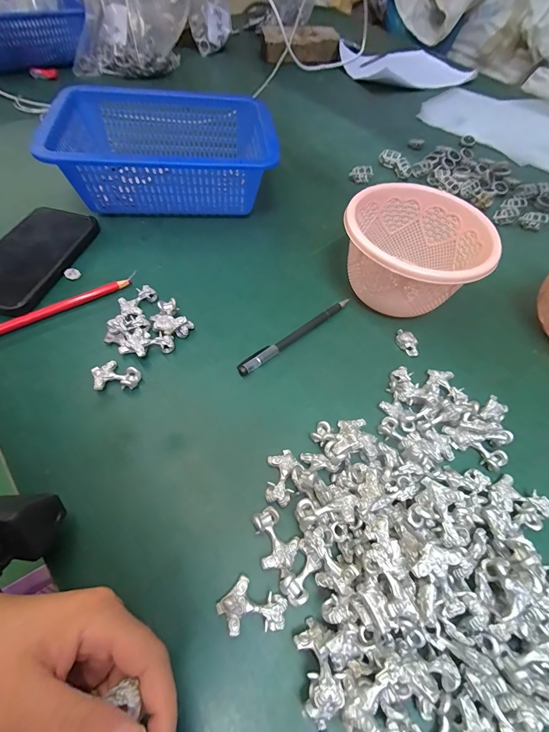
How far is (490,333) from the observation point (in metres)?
0.37

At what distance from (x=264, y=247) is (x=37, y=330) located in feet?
0.86

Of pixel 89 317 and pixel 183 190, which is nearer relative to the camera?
pixel 89 317

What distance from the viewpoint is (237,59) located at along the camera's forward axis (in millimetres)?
819

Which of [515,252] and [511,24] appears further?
[511,24]

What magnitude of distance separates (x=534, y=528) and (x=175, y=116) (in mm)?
611

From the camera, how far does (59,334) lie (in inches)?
12.33

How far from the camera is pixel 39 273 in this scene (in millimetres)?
331

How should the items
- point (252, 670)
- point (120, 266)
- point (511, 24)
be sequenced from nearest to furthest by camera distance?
point (252, 670) → point (120, 266) → point (511, 24)

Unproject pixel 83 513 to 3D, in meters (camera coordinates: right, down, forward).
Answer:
(-0.135, 0.104, 0.232)

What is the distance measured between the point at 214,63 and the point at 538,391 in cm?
95.9

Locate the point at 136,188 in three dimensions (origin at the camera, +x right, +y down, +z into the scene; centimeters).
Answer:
(-16.0, -20.6, 38.2)

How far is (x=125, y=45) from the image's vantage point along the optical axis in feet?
1.98

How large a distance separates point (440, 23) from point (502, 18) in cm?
24.5

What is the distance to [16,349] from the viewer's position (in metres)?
0.30

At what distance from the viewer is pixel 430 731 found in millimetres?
191

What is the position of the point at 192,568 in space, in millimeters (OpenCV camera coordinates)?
(-57, 140, 226)

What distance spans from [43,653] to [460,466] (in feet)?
0.96

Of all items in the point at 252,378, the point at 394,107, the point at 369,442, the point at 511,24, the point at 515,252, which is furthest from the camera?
the point at 511,24

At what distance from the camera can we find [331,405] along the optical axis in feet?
0.99

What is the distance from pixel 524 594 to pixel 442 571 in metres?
0.05

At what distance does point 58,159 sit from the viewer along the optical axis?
0.32 metres

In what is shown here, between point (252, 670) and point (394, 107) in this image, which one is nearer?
point (252, 670)
